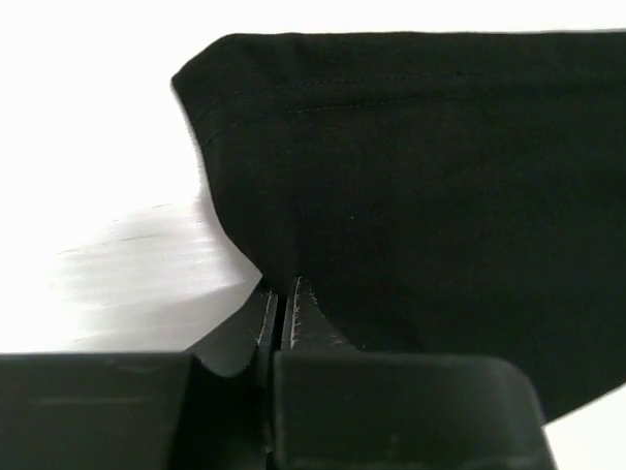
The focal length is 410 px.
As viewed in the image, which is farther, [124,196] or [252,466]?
[124,196]

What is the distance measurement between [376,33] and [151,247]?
0.10m

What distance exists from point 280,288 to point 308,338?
4.2cm

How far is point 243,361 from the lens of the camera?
0.07 m

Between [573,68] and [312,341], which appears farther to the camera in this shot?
[573,68]

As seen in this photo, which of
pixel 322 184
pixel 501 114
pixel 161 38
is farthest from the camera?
pixel 501 114

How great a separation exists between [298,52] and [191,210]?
0.202 ft

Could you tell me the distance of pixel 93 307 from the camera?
0.13 metres

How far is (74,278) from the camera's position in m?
0.12

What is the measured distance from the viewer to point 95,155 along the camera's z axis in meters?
0.12

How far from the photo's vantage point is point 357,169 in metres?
0.15

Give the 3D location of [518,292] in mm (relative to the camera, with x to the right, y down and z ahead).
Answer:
(92, 26, 184)

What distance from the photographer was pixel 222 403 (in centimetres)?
4.5

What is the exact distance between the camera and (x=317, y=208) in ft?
0.47

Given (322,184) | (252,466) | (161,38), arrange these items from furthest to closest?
(322,184) → (161,38) → (252,466)

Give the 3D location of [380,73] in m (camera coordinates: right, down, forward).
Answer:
(0.024, -0.057, 0.144)

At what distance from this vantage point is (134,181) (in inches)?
4.81

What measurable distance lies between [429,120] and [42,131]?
128 mm

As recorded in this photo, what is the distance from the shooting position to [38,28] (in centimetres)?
10.4

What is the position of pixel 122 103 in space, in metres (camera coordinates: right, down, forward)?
(-0.055, -0.038, 0.116)

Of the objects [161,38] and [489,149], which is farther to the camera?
[489,149]

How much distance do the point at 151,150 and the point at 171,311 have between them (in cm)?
5.4

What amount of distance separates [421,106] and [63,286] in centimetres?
13.7
